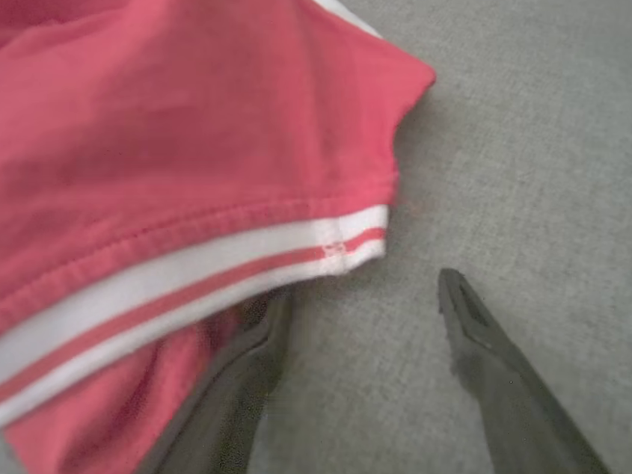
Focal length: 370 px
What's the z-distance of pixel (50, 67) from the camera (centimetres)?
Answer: 10
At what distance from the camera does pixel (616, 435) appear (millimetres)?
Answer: 77
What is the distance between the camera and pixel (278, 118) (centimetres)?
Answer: 10
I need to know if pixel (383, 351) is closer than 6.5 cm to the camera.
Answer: Nope.
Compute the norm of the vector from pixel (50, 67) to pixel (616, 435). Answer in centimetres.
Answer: 16
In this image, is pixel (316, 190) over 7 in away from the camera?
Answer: Nope.
